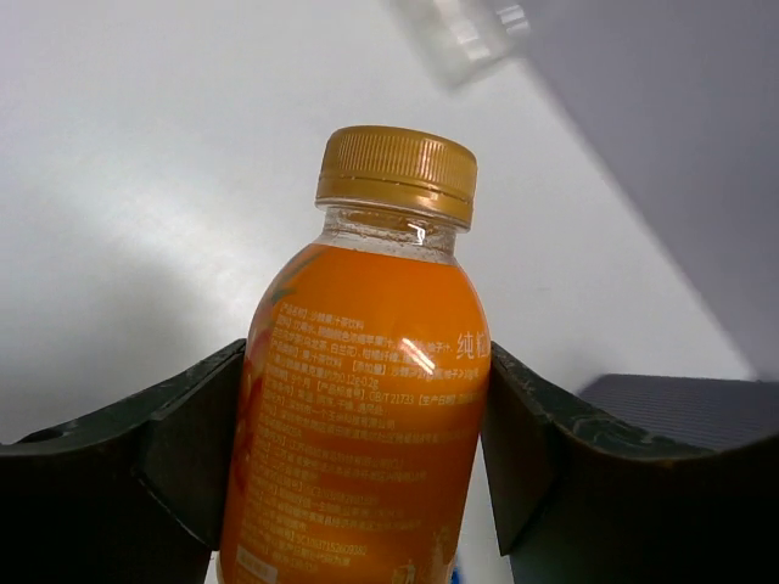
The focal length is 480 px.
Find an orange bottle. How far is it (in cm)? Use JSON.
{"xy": [366, 403], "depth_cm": 9.5}
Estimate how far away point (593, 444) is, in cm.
6.9
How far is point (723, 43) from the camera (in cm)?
36.1
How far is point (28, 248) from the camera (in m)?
0.25
